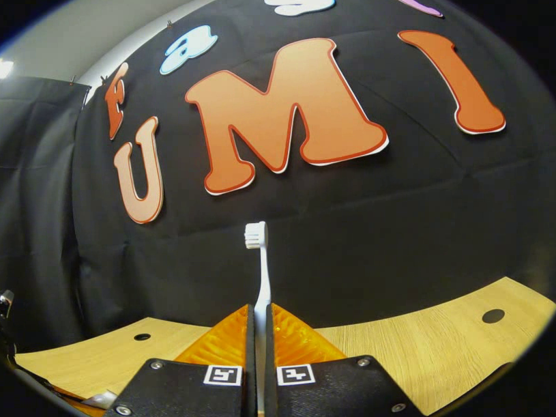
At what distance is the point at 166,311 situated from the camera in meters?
0.525

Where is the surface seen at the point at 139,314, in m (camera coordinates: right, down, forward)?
(-0.466, 0.417, 0.555)

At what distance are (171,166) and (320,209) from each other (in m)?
0.342

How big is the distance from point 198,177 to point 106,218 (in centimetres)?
46.3

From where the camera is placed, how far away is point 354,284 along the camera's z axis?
35.7cm

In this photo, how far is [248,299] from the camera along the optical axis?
428 mm

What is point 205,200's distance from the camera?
0.427m

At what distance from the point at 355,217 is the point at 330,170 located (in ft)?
0.313

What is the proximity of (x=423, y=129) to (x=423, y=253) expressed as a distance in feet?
0.773

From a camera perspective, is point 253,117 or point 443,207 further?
point 253,117

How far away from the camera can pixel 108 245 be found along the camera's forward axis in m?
0.559

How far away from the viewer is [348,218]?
1.134ft

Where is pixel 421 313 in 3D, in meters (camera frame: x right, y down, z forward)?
(0.297, 0.234, 0.319)

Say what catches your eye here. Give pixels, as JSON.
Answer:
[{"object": "black cloth wall", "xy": [22, 233]}, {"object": "toothbrush", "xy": [265, 268]}]

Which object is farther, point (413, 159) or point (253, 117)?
point (253, 117)

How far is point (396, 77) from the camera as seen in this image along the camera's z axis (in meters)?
0.275

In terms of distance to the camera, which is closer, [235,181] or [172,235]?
[235,181]

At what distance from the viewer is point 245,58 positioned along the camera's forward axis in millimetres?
361
